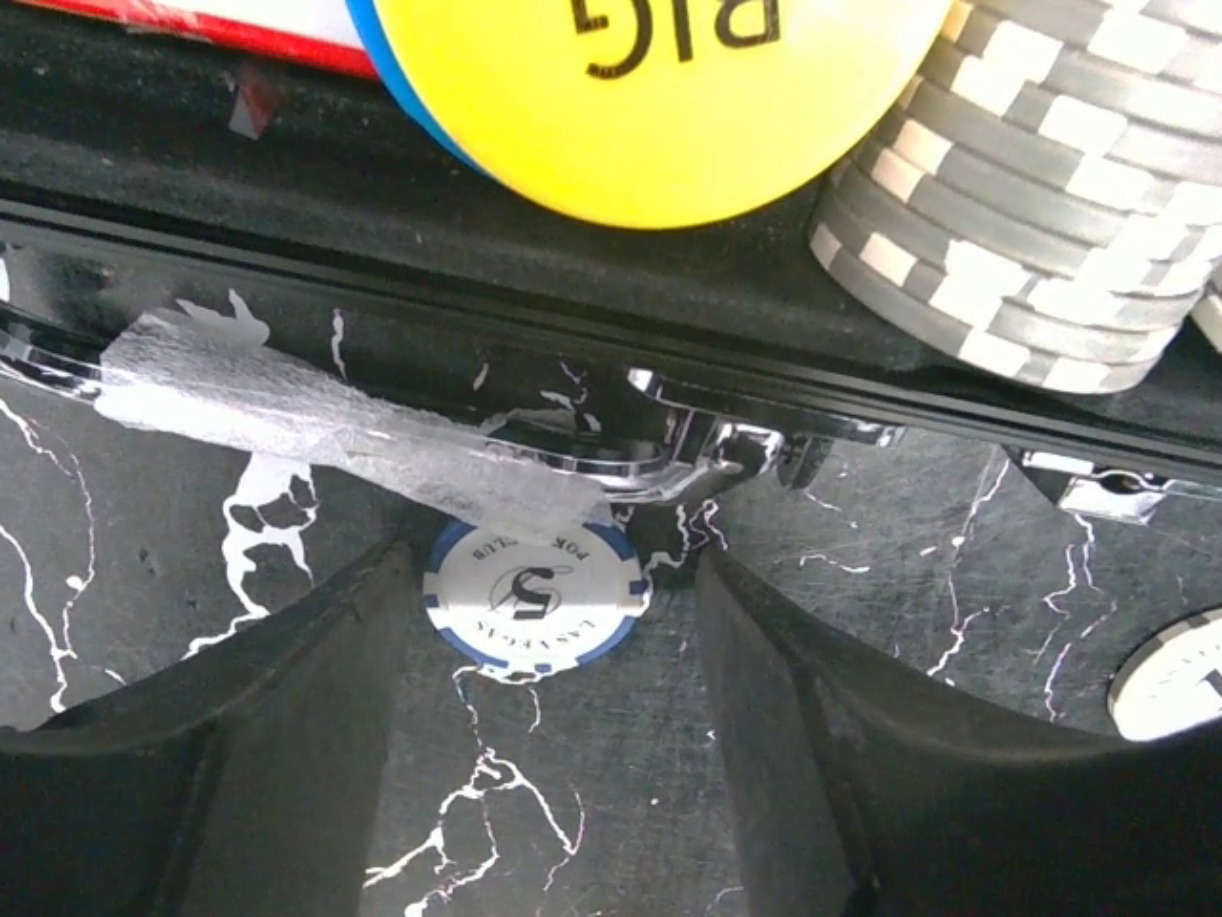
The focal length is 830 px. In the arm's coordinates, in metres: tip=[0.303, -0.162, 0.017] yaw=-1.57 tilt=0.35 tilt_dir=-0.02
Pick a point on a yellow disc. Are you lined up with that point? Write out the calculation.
Yellow disc: at (665, 77)
Where the gripper would land: (548, 564)
Offset right in the picture ≈ 0.011 m
Offset up in the picture ≈ 0.084 m
Picture right, in the arm's axes = (cos(yaw), sin(yaw)) = (cos(-1.57), sin(-1.57)) = (0.001, -1.000)
Picture up, in the arm's axes = (-sin(yaw), cos(yaw)) = (1.000, 0.001)
Move = offset right × picture right + offset up × picture up = 0.011 × (0.001, -1.000) + 0.084 × (1.000, 0.001) = (0.084, -0.011) m
Goal = tip + move = (0.303, -0.162) + (0.084, -0.011) = (0.387, -0.173) m
Distance to move = √(0.084² + (-0.011)²) = 0.085 m
Lined up (within 0.02 m)? 0.085 ≥ 0.02, so no
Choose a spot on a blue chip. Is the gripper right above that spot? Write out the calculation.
Blue chip: at (535, 593)
Where the gripper would land: (548, 564)
Offset right in the picture ≈ -0.002 m
Offset up in the picture ≈ -0.005 m
Picture right, in the arm's axes = (cos(yaw), sin(yaw)) = (cos(-1.57), sin(-1.57)) = (0.001, -1.000)
Picture up, in the arm's axes = (-sin(yaw), cos(yaw)) = (1.000, 0.001)
Move = offset right × picture right + offset up × picture up = -0.002 × (0.001, -1.000) + (-0.005) × (1.000, 0.001) = (-0.005, 0.002) m
Goal = tip + move = (0.303, -0.162) + (-0.005, 0.002) = (0.298, -0.160) m
Distance to move = √((-0.005)² + 0.002²) = 0.005 m
Lined up (within 0.02 m)? 0.005 < 0.02, so yes
